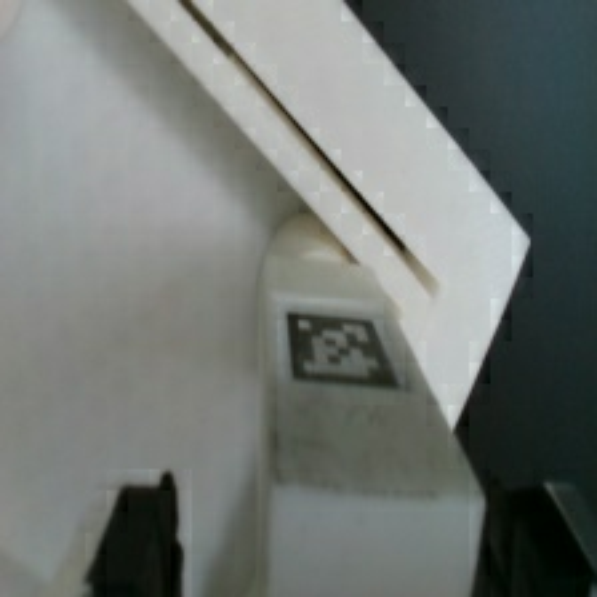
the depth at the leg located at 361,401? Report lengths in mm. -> 73 mm
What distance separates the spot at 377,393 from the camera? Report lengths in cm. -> 7.5 cm
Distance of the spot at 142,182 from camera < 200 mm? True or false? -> true
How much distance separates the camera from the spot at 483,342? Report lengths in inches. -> 5.1 in
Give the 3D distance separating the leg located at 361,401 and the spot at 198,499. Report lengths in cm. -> 10.3 cm
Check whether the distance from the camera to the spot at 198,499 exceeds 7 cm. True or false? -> true
